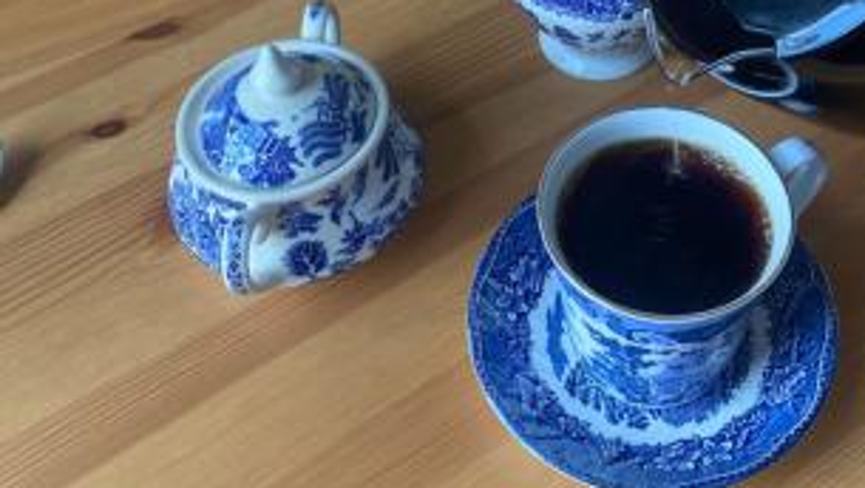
Does the blue and white sugar bowl located at (293, 160) fit in 60 millimetres of space side to side? Return a boolean.
Answer: False
need width of the blue and white teacup located at (701, 333)
Answer: To fit around the blue and white teacup located at (701, 333), the fingers should spread 88 millimetres.
